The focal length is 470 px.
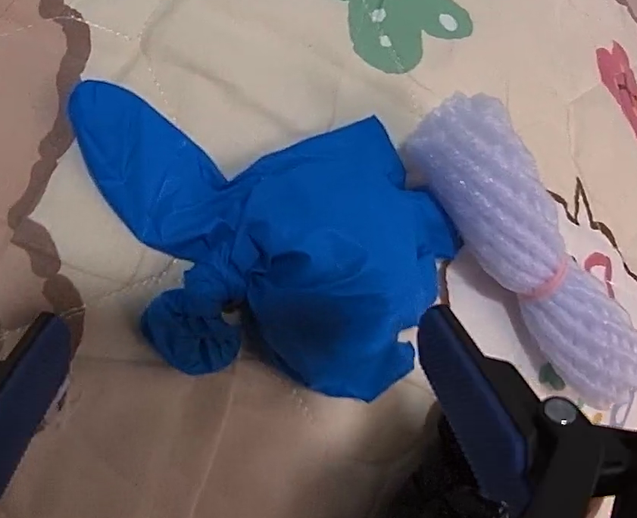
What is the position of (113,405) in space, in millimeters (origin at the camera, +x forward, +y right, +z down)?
(116, -54, 42)

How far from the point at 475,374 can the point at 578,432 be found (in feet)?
0.088

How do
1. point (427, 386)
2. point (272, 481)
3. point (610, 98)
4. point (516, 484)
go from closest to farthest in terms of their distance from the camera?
point (516, 484) → point (272, 481) → point (427, 386) → point (610, 98)

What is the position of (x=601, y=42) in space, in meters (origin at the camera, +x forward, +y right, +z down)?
(0.264, 0.211, -0.141)

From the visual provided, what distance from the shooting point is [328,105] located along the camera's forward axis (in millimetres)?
154

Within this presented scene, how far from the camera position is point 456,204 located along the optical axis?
0.146m

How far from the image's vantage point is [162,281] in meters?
0.126

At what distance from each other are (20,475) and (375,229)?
124mm

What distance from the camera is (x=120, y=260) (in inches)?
4.74

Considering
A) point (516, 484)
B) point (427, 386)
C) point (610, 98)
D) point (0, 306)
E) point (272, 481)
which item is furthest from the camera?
point (610, 98)

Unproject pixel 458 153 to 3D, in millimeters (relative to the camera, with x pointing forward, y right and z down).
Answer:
(134, 43, -30)

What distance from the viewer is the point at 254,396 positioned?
13.4cm

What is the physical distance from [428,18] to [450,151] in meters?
0.087

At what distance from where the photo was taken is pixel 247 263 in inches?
4.81

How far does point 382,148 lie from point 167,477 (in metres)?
0.121

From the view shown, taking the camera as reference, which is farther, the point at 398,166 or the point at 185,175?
the point at 398,166

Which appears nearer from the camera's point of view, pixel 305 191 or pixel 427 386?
pixel 305 191

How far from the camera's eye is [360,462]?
148 millimetres

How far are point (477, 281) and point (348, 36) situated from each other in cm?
10.6

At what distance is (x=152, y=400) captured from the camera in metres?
0.121

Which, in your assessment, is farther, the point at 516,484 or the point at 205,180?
the point at 205,180

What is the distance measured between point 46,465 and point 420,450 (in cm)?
12.4

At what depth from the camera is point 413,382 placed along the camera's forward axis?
15.9cm
